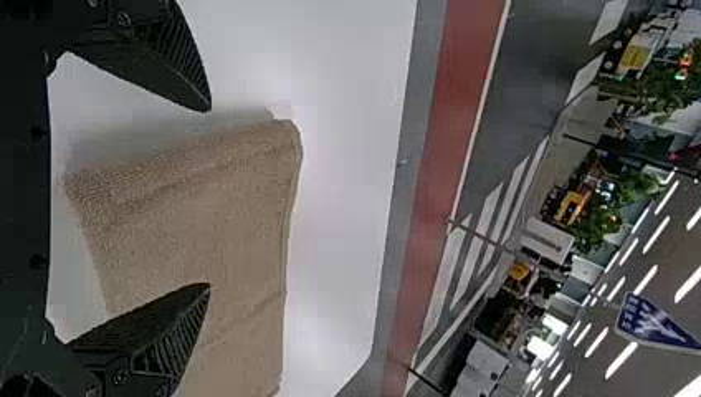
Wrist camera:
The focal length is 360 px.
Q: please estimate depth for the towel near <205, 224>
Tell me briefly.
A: Relative to the camera, the towel near <205, 224> sits at a depth of 0.28m.
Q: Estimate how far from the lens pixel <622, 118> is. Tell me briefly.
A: Along the camera's viewing axis, pixel <622, 118> is 8.20m out.
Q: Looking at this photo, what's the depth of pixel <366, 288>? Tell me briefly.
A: The range from the camera to pixel <366, 288> is 0.64m.
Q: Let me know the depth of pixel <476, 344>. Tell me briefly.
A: From the lens, pixel <476, 344> is about 7.99m away.
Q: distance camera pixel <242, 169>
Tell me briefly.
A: Looking through the camera, pixel <242, 169> is about 0.29m away.
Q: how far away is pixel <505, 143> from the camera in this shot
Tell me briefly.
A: The range from the camera to pixel <505, 143> is 4.04m.
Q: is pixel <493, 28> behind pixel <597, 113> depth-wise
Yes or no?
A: No.
